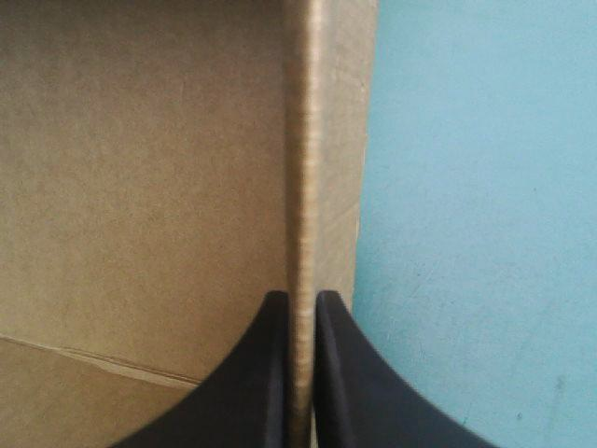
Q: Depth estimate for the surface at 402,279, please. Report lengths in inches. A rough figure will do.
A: The camera is 14 inches from the surface at 402,279.
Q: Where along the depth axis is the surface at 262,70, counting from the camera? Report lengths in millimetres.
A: Roughly 169 millimetres from the viewpoint.
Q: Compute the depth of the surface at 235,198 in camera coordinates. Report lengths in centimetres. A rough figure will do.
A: Depth: 18 centimetres.
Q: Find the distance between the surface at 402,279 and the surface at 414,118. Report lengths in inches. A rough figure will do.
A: I get 6 inches.
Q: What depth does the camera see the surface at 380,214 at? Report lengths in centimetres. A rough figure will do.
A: Close to 39 centimetres.
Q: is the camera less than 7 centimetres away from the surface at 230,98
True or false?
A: false
